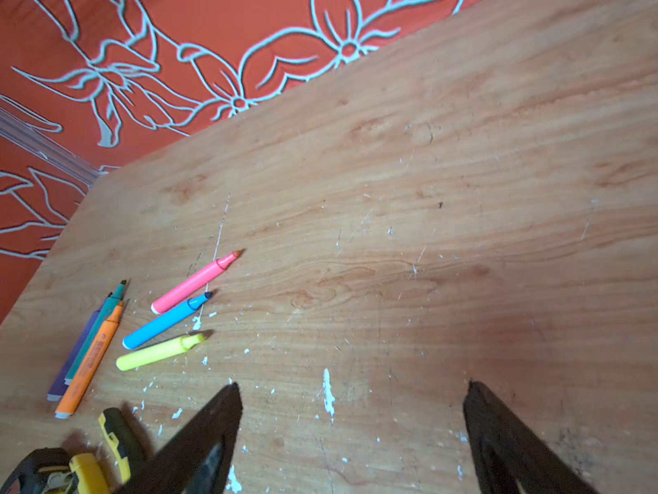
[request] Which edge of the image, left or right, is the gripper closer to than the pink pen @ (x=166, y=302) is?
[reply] right
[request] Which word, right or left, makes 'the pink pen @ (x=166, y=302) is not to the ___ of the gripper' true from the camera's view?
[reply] right
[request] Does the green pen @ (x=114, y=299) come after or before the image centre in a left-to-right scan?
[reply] before
